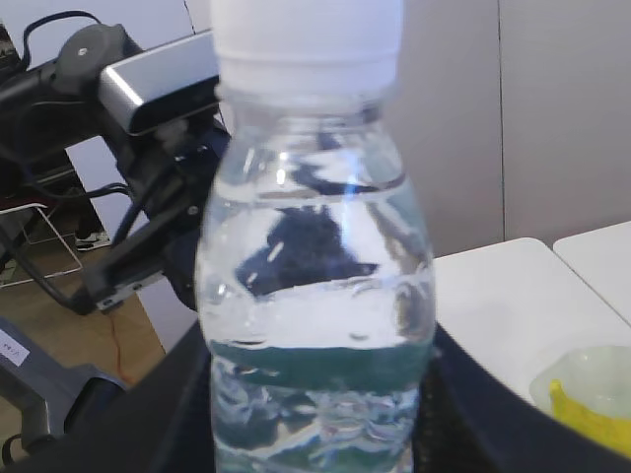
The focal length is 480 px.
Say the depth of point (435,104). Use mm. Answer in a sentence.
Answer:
Point (435,104) sits about 1144 millimeters away.
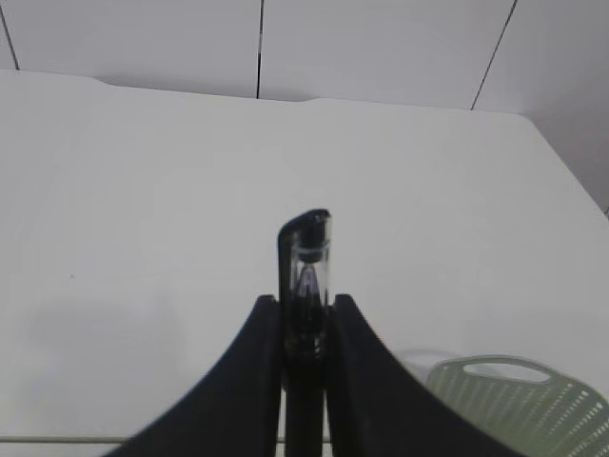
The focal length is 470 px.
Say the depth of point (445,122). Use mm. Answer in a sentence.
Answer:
Point (445,122) sits about 829 millimeters away.
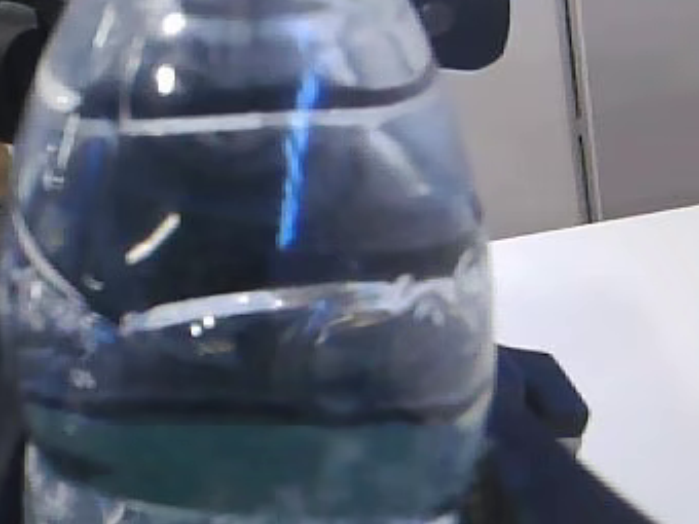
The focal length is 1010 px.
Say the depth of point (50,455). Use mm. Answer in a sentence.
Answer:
Point (50,455) sits about 78 millimeters away.
